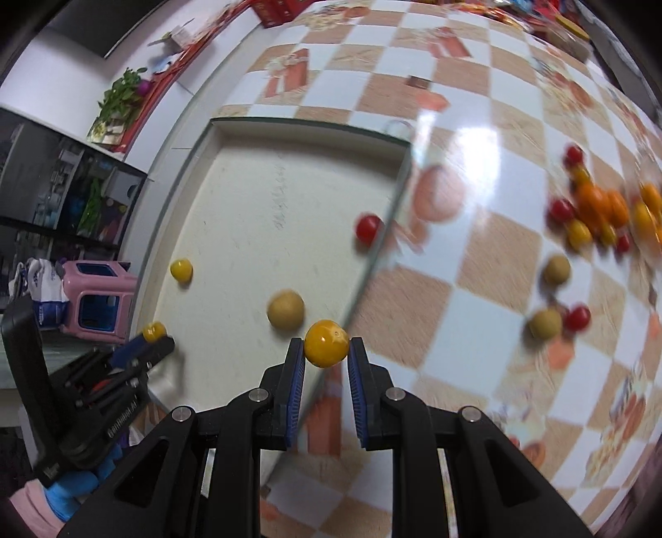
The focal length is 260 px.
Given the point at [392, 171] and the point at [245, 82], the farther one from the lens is the point at [245, 82].
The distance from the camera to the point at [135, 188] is 108.3cm.
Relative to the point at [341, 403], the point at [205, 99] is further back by 95.7cm.
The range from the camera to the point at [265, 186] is 21.5cm.
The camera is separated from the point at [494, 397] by 14.4cm.
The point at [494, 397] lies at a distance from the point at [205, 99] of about 178.8cm.
